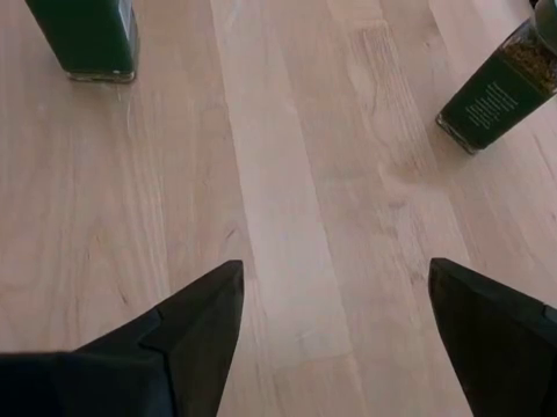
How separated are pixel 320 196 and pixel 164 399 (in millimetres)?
188

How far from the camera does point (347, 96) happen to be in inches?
10.69

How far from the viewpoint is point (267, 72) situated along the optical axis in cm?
26.8

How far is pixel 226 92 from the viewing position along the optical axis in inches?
10.14

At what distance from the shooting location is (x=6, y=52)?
24.3 cm

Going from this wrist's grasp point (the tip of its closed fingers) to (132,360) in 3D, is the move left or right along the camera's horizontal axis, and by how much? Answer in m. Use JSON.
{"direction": "left", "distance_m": 0.037}

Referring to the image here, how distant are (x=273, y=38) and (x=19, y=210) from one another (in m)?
0.20

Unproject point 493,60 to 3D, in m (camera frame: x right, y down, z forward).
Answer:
(0.128, -0.088, 0.216)

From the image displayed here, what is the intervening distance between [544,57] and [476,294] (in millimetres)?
181

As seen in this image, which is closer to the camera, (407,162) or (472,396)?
(472,396)

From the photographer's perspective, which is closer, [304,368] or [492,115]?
[304,368]

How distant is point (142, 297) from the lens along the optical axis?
20.4cm

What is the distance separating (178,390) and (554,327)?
6.8 centimetres

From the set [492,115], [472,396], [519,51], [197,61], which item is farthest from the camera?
[197,61]

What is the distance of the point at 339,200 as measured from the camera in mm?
241

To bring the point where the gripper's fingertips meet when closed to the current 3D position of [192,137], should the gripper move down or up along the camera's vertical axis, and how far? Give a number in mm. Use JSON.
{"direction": "up", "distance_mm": 64}

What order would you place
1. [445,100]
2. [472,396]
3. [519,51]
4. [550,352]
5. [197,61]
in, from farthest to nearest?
[445,100] → [197,61] → [519,51] → [472,396] → [550,352]

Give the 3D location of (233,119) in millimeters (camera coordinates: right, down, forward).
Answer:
(-29, -58, 251)

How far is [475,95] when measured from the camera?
0.24 meters

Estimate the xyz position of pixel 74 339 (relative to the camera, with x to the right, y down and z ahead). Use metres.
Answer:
(-0.102, 0.066, 0.192)

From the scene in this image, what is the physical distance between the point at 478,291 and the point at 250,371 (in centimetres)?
14.7

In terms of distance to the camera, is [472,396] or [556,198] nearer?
[472,396]

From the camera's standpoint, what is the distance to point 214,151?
0.24 metres

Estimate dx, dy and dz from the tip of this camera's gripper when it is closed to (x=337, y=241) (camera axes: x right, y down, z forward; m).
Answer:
(0.020, 0.001, 0.123)

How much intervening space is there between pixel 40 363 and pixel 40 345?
0.19 m

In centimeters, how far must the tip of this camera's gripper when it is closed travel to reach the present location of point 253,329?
11.2

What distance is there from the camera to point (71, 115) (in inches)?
9.24
